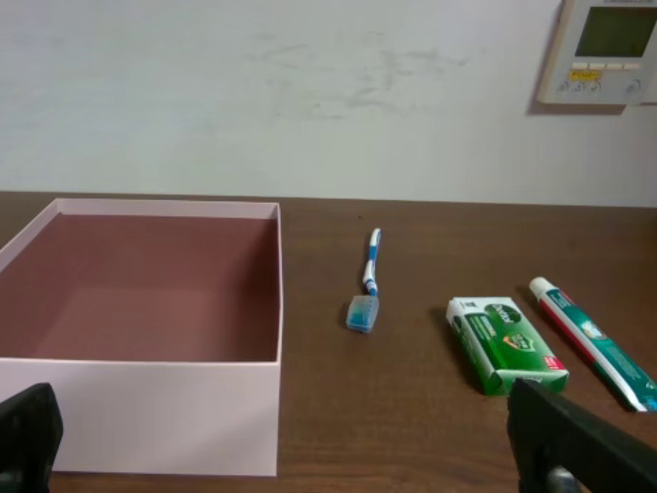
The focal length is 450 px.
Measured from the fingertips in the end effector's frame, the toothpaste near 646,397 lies 0.26 m to the right, 0.15 m down and 0.17 m forward.
